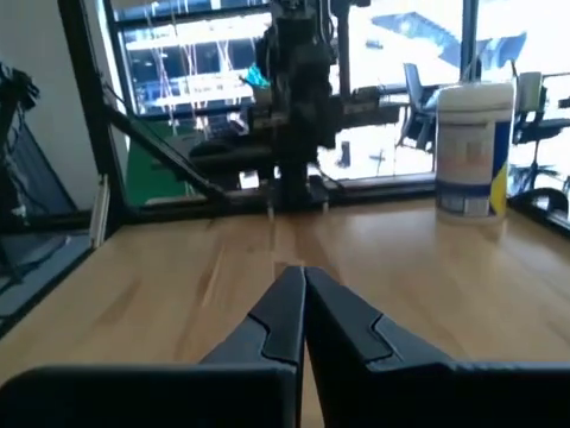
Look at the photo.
Checking: how far is the surface at (223, 325) from my camera right now in millimetres? -> 423
distance from camera to the surface at (172, 252) in millimetres? -> 619
Estimate the real-world distance between the surface at (322, 241) and the surface at (172, 252). Report lengths in millimetres. -> 243
Out of the surface at (530, 213) and the surface at (443, 257), which one is the farther away? -> surface at (530, 213)
